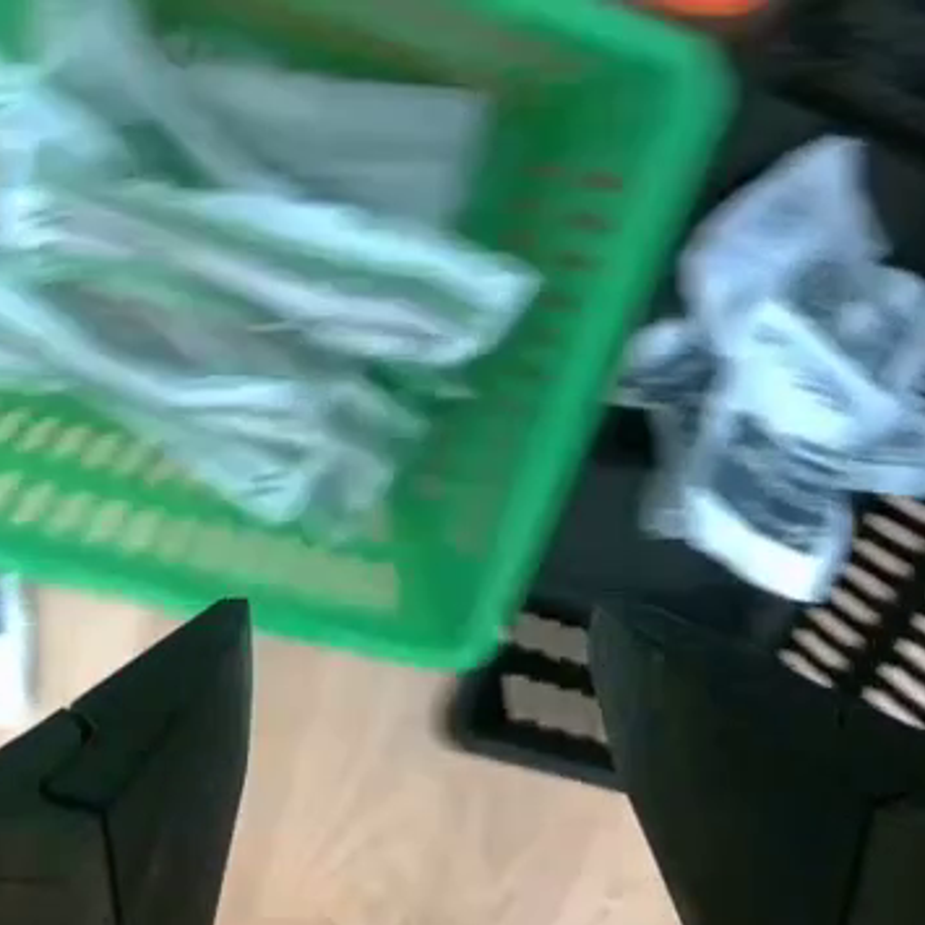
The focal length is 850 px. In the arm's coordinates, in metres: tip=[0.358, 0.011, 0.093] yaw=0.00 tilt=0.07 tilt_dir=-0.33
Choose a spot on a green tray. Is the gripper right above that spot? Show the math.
Green tray: at (592, 79)
Where the gripper would land: (367, 458)
Gap right in the picture ≈ 0.034 m
Gap up in the picture ≈ 0.068 m
Picture right, in the arm's axes = (cos(yaw), sin(yaw)) = (cos(0.00), sin(0.00)) = (1.000, 0.000)
Picture up, in the arm's axes = (-sin(yaw), cos(yaw)) = (0.000, 1.000)
Move = gap right · picture right + gap up · picture up = 0.034 · (1.000, 0.000) + 0.068 · (0.000, 1.000) = (0.034, 0.068) m
Target = tip + move = (0.358, 0.011) + (0.034, 0.068) = (0.392, 0.079) m
Length of the move = √(0.034² + 0.068²) = 0.076 m
Lined up (within 0.02 m)? 0.076 ≥ 0.02, so no
